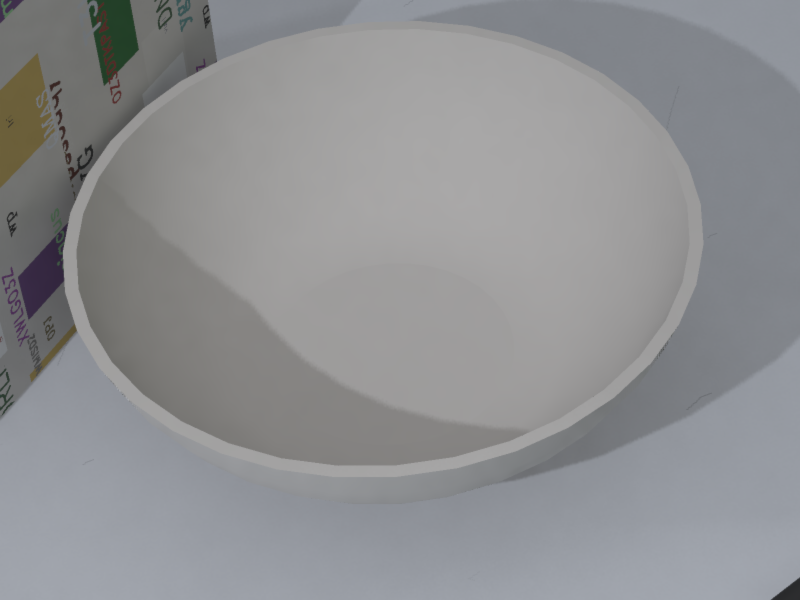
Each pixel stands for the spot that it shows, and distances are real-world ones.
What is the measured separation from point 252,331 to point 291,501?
0.163ft

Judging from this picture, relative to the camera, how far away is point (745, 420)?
539 mm

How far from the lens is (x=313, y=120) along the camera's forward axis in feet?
1.895

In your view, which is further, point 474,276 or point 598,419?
point 474,276

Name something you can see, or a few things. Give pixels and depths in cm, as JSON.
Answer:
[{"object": "bowl", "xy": [383, 258], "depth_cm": 57.5}]

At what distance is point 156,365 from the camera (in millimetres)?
534

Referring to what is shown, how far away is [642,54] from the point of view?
0.627m

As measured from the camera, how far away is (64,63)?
1.719 feet

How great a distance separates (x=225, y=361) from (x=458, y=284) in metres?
0.060

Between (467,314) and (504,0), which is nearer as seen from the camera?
(467,314)

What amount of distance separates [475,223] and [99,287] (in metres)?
0.099

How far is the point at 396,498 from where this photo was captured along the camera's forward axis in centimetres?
48.9

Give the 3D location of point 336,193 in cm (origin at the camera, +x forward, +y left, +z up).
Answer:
(58.0, 1.6, 2.6)

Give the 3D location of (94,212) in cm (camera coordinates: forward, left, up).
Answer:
(53.7, 7.0, 2.0)

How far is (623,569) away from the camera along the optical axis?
512 millimetres

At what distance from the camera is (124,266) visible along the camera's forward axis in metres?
0.544

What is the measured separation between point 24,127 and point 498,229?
0.400 feet

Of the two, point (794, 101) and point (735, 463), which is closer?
point (735, 463)
